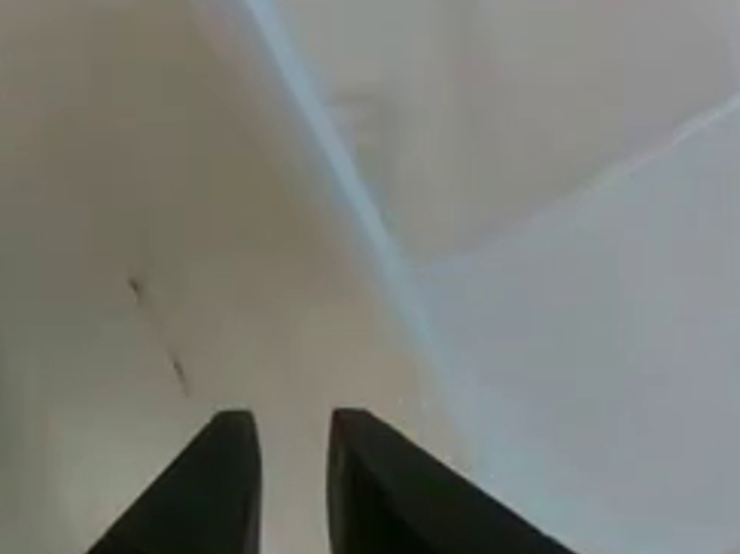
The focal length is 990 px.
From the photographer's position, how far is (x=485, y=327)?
0.19 meters

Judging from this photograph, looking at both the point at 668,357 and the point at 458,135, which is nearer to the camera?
the point at 458,135

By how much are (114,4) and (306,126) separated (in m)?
0.04

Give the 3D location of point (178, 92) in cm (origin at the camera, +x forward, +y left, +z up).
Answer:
(16.3, 3.2, 3.1)

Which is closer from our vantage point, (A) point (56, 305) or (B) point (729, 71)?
(A) point (56, 305)

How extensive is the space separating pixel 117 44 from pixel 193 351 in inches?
2.13

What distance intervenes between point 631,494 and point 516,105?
3.13 inches

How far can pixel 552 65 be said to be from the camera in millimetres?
183

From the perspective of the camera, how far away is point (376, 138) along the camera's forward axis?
175mm

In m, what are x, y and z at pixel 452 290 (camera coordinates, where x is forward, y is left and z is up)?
(0.184, -0.014, -0.002)

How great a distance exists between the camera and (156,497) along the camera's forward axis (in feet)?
0.26

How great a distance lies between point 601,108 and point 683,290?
0.04m

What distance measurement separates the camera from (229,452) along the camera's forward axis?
0.09 metres

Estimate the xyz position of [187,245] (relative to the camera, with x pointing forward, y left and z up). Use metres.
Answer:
(0.168, 0.032, 0.006)

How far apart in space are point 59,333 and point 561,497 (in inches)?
3.97

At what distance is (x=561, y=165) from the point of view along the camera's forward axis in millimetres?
186

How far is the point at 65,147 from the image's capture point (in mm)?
158

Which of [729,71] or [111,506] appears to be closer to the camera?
[111,506]

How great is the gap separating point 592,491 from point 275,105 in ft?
0.32

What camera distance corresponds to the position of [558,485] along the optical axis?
197 millimetres

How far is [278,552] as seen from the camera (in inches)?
7.18
